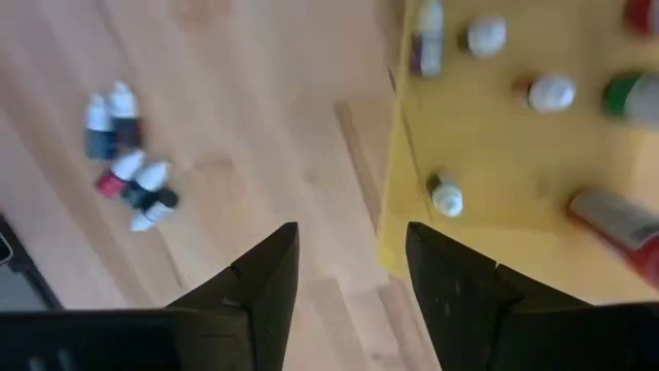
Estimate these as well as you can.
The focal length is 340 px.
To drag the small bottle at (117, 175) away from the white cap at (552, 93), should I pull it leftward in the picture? yes
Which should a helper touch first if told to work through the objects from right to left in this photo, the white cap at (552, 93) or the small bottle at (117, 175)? the white cap
